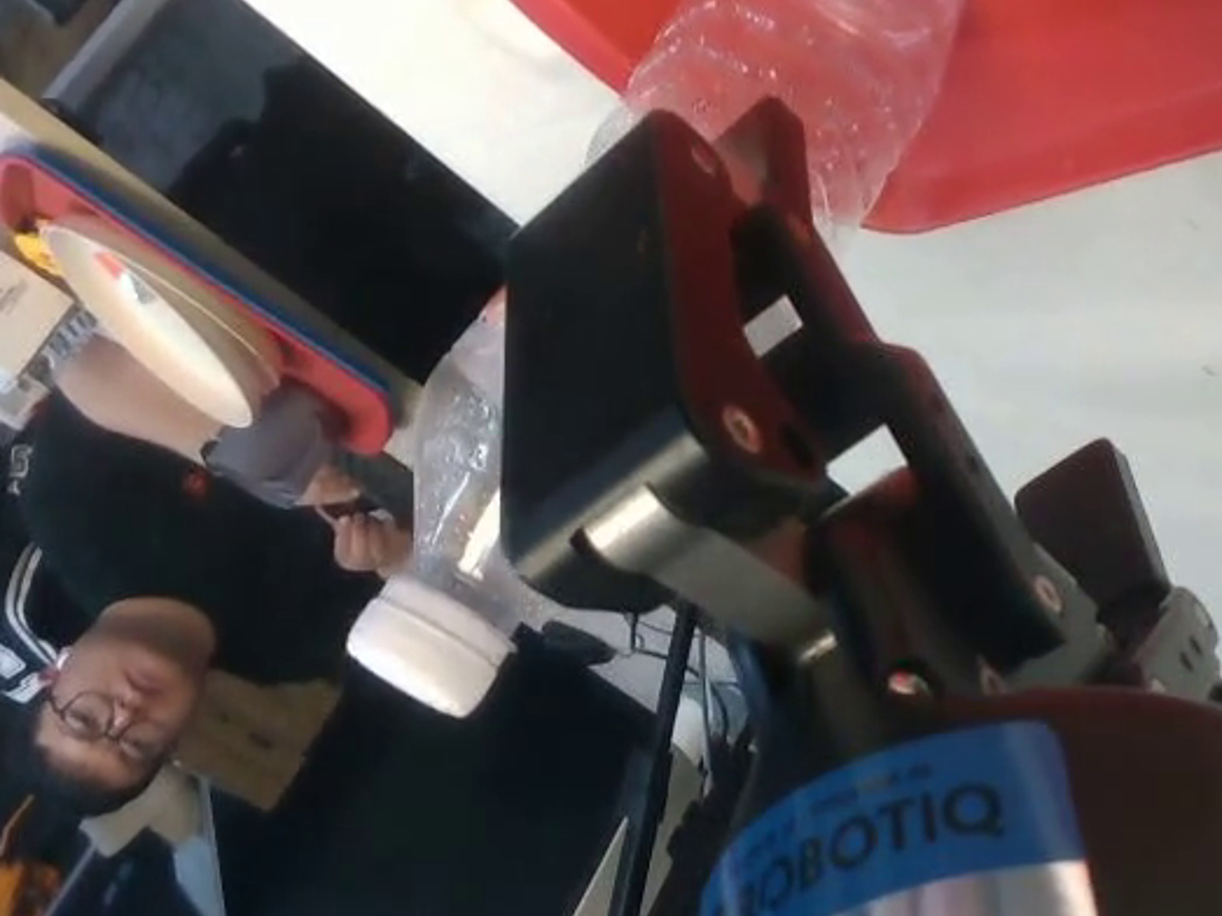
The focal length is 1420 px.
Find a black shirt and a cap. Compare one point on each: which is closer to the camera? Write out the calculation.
Black shirt: at (127, 519), depth ≈ 179.6 cm
Cap: at (417, 636), depth ≈ 29.9 cm
Comparison: 29.9 < 179.6
Closer: cap
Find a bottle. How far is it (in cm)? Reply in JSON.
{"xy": [828, 10], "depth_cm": 33.4}
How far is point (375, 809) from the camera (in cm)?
314.3
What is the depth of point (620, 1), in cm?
42.3
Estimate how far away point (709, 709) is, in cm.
155.9
